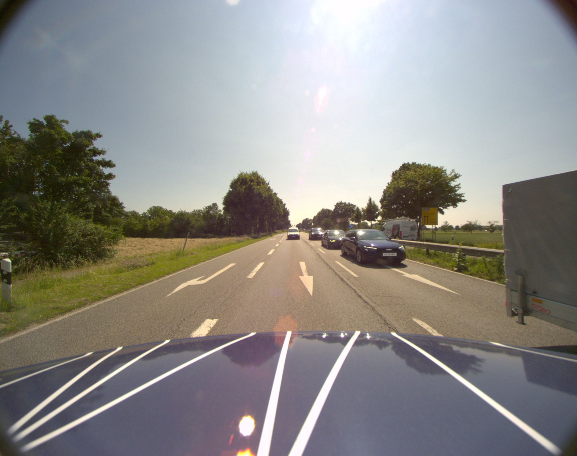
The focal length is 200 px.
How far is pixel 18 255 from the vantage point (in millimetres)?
10626

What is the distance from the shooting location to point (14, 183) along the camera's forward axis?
42.7 feet

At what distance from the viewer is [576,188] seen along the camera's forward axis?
1981 millimetres

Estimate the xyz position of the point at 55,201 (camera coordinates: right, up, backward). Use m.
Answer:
(-16.21, 2.00, -14.05)

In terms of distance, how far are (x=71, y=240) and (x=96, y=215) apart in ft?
12.7

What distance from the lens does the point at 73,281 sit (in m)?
6.75

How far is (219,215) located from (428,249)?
6527 cm

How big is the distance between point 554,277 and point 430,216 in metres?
28.2

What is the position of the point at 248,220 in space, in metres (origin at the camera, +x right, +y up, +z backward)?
(-8.23, 2.00, -40.44)

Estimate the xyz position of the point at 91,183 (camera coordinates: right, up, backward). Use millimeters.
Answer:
(-16008, 3791, -16365)

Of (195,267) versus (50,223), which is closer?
(195,267)

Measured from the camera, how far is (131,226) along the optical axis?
62.0 metres

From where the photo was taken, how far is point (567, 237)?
6.78ft

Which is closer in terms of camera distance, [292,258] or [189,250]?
[292,258]

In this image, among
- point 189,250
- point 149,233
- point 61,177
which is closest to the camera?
point 189,250

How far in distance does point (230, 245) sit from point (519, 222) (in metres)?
20.8

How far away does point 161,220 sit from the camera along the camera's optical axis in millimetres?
59599

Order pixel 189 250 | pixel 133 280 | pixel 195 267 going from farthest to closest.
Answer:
pixel 189 250
pixel 195 267
pixel 133 280

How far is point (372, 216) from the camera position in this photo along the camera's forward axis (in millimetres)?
54455

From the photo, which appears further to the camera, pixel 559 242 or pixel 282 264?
pixel 282 264

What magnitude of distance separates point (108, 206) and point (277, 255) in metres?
14.6

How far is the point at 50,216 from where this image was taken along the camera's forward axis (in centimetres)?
1181

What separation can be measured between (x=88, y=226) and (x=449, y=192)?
123ft
